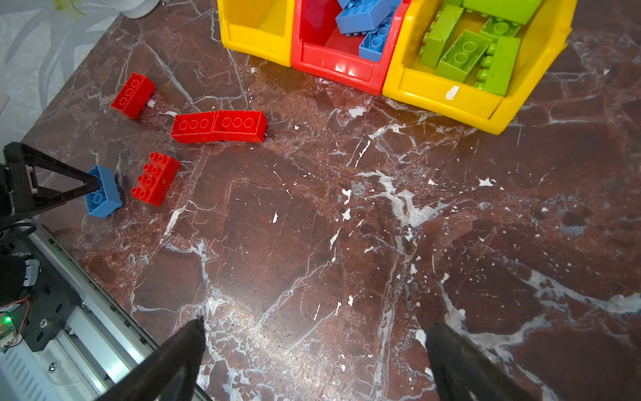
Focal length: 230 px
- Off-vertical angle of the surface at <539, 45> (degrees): 5
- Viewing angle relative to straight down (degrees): 20
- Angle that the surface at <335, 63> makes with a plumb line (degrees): 47
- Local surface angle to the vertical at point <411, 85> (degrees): 45
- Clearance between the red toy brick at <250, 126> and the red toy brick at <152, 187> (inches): 2.7
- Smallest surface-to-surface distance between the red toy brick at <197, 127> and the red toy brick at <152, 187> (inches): 1.0
